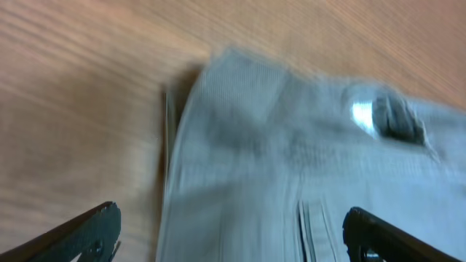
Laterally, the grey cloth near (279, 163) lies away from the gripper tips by 4cm right.
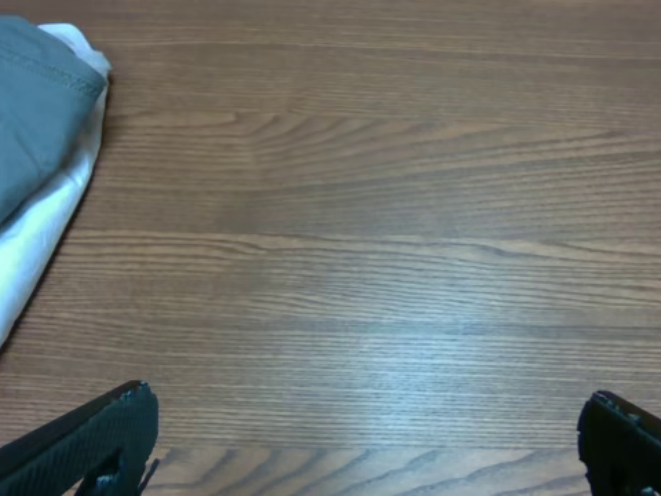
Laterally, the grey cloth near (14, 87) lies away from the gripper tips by 25cm left.
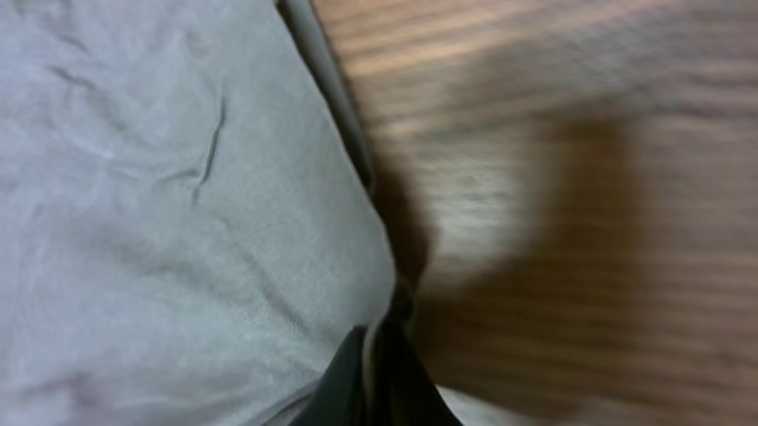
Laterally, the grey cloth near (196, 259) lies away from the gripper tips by 6cm left.
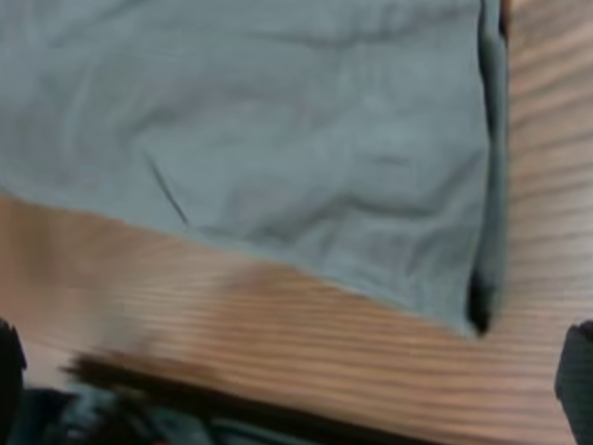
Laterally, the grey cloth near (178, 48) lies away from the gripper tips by 6cm left.
